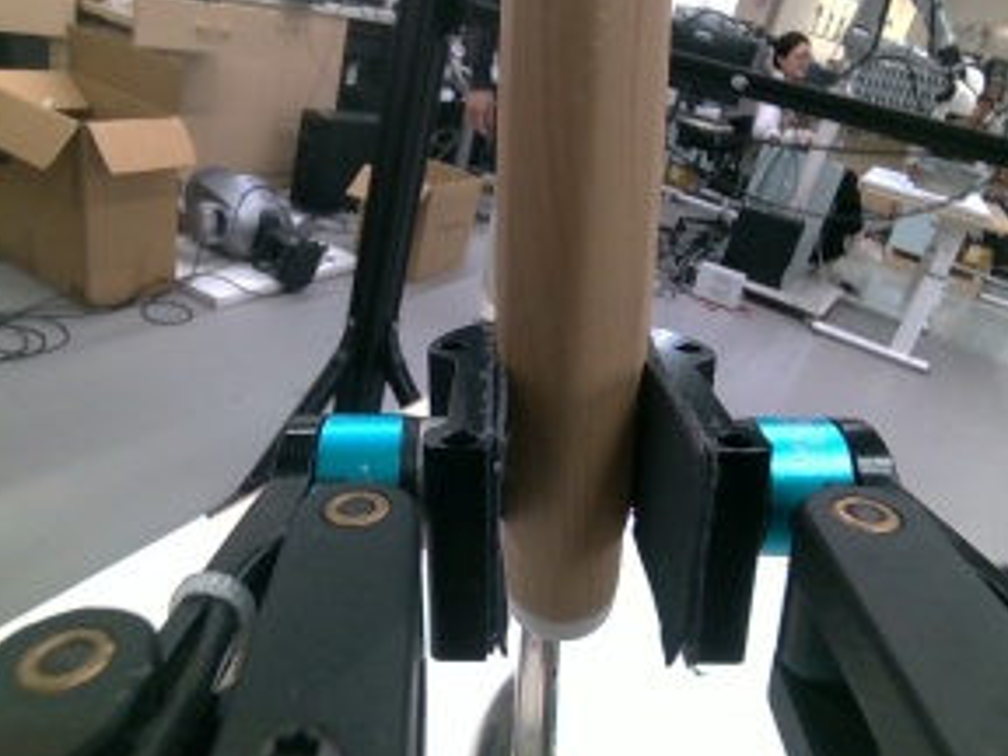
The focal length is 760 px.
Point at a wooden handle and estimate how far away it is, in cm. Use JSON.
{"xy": [586, 1], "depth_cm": 7.9}
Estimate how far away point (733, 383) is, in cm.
256.3
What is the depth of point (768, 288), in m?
3.476
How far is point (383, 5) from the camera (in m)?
3.633
